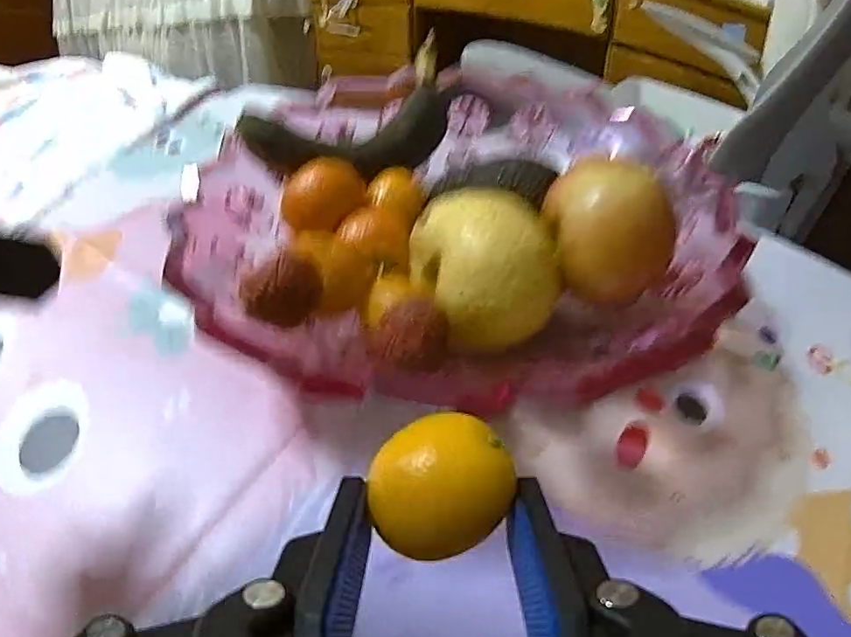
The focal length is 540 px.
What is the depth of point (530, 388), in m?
0.156
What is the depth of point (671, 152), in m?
0.267
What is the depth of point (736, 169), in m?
0.466
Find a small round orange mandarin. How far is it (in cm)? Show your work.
Location: (441, 484)
Edge pixels: (376, 529), (504, 444)
Apparent span = √((504 − 376)² + (529 − 444)²) = 154 px
Real span ≈ 3.3 cm
Distance from the camera = focal length × real span ÷ apparent span = 540 × 3.3 ÷ 154 = 11.6 cm
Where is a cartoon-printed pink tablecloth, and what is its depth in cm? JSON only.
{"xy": [156, 522], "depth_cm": 19.5}
